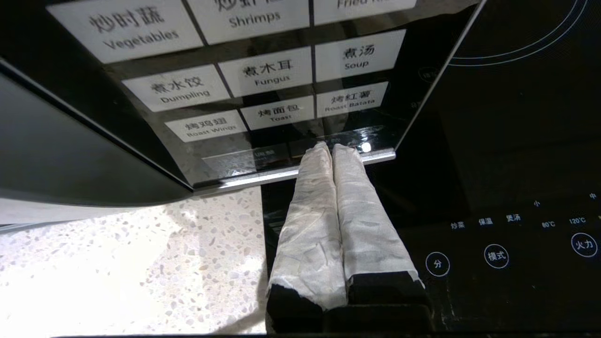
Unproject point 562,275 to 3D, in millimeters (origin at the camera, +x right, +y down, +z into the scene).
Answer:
(132, 51, 152)

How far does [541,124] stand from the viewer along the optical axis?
0.593 feet

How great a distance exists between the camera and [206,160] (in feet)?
0.433

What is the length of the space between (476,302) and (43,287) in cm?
23.9

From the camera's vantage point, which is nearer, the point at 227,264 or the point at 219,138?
the point at 219,138

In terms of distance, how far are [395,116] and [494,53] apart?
0.434 ft

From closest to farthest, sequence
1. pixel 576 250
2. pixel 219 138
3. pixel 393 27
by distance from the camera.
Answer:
pixel 393 27, pixel 219 138, pixel 576 250

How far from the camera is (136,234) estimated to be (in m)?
0.182

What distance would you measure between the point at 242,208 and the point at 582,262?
18.2cm

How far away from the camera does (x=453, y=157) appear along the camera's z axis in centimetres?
17.8

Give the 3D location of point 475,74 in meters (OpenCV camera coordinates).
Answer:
(0.113, -0.064, 0.196)

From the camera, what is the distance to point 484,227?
0.163 meters

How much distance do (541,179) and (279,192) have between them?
148mm

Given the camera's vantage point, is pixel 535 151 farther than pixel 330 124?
Yes

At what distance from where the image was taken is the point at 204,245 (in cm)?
17.6

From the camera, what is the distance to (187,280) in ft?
0.559

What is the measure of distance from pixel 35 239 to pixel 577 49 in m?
0.368

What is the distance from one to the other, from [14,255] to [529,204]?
11.83 inches

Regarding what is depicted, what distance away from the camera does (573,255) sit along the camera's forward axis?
15.5 cm

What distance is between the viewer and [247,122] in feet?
0.356

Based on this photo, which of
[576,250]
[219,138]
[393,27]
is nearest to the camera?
[393,27]

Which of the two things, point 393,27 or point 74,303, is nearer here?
point 393,27

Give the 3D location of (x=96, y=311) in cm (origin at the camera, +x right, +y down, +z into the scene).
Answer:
(-11.4, 7.7, 16.8)
